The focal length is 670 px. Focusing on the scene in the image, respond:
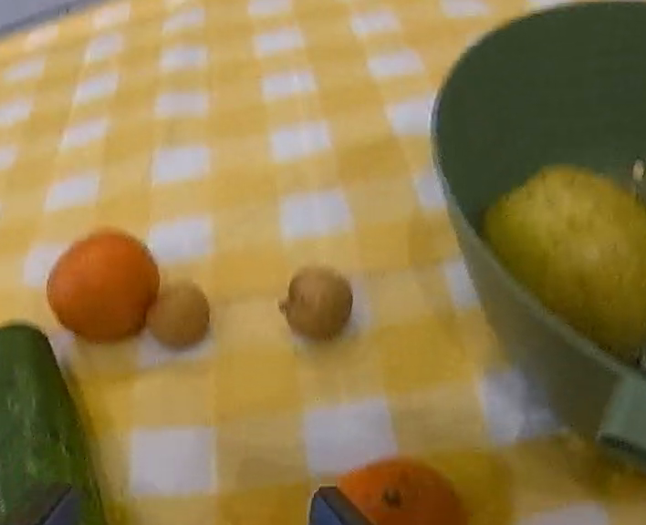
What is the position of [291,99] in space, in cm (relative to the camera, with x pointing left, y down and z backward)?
(1.5, -8.8, -36.3)

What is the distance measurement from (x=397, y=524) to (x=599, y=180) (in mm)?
124

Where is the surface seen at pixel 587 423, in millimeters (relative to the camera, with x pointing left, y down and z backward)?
(-72, 41, -171)

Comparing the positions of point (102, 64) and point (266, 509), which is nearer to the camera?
point (266, 509)

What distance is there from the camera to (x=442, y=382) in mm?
233

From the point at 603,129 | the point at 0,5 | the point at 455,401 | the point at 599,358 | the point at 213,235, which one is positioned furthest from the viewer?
the point at 0,5

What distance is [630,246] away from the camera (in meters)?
0.20

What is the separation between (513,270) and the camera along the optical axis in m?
0.21

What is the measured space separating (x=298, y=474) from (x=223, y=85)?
245 mm

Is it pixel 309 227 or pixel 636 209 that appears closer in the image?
pixel 636 209

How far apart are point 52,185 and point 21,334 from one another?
0.13 meters

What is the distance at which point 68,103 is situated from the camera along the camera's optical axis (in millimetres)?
408

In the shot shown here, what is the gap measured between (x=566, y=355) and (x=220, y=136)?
24.4 cm

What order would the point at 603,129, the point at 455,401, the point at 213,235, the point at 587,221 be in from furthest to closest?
1. the point at 213,235
2. the point at 603,129
3. the point at 455,401
4. the point at 587,221

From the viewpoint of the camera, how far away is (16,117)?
0.41m

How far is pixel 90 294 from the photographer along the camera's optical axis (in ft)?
0.81

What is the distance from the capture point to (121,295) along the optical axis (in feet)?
0.82

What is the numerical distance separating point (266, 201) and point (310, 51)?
0.435ft

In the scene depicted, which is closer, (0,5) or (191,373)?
(191,373)

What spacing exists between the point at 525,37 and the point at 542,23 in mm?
11

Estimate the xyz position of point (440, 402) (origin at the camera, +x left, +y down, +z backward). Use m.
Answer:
(-0.041, 0.046, -0.227)

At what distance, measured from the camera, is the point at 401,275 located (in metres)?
0.27

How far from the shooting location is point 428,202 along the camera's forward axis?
0.29 metres
